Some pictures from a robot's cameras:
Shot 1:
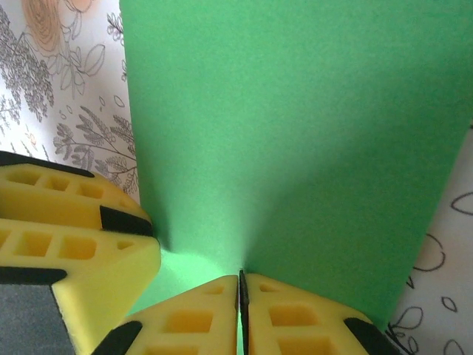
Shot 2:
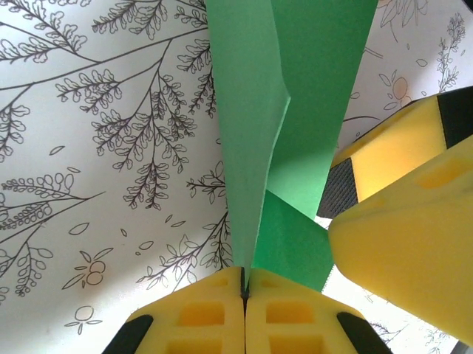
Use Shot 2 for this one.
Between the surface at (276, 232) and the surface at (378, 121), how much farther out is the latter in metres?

0.050 m

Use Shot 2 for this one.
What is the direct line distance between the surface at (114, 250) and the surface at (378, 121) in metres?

0.144 m

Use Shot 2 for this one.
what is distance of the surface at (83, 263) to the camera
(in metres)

0.100 m

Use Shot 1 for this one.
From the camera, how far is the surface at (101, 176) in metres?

0.131 m

